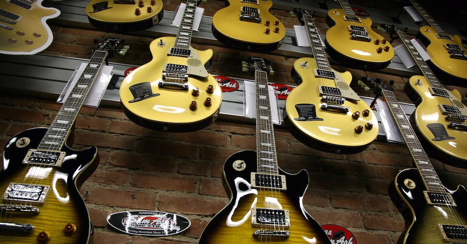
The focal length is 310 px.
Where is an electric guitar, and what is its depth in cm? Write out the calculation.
Position in the image: (326, 102)
Edge pixels: (294, 10), (347, 153)
Size in the image = √((347 - 294)² + (153 - 10)²) = 153 px
Real size ≈ 52.4 cm
Distance from the camera = focal length × real size / size in the image = 310 × 52.4 / 153 = 106.2 cm
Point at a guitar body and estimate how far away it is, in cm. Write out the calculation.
Position in the image: (171, 99)
Edge pixels: (120, 88), (222, 99)
Size in the image = √((222 - 120)² + (99 - 88)²) = 103 px
Real size ≈ 31.3 cm
Distance from the camera = focal length × real size / size in the image = 310 × 31.3 / 103 = 94.2 cm
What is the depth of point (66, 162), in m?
0.818
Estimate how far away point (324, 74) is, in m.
1.231
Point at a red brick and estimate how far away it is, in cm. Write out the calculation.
Position in the image: (121, 198)
Edge pixels: (88, 195), (156, 202)
Size in the image = √((156 - 88)² + (202 - 195)²) = 68 px
Real size ≈ 21.7 cm
Distance from the camera = focal length × real size / size in the image = 310 × 21.7 / 68 = 98.9 cm
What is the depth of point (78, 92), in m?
0.991
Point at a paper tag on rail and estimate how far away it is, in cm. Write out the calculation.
Position in the image: (93, 89)
Edge pixels: (57, 99), (111, 76)
Size in the image = √((111 - 57)² + (99 - 76)²) = 59 px
Real size ≈ 19.4 cm
Distance from the camera = focal length × real size / size in the image = 310 × 19.4 / 59 = 101.9 cm
